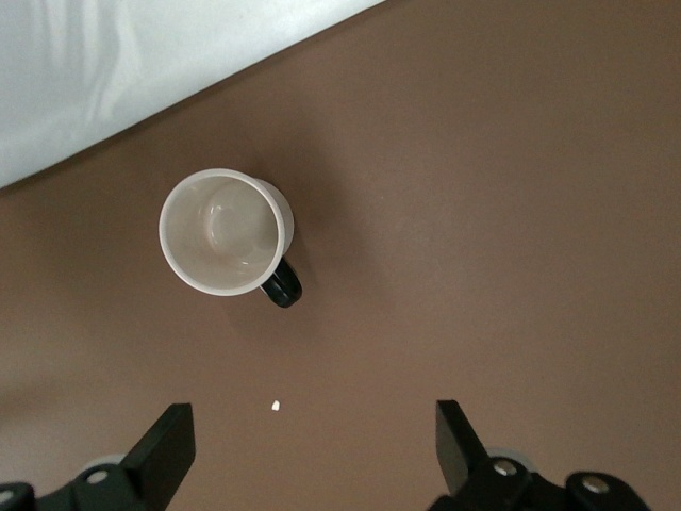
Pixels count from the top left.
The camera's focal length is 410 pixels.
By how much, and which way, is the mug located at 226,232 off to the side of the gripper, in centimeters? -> Just about 9.7cm to the left.
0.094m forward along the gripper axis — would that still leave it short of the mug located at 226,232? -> Yes.
